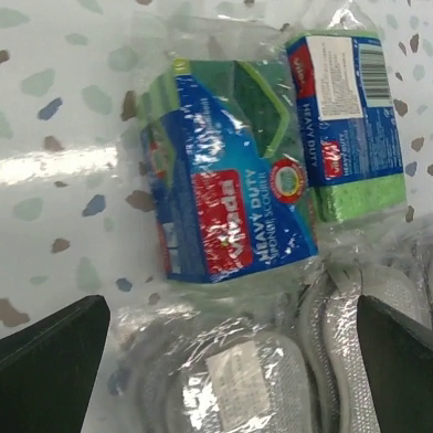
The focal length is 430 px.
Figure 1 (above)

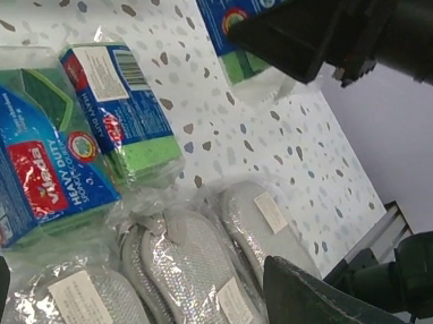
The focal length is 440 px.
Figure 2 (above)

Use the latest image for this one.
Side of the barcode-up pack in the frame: left.
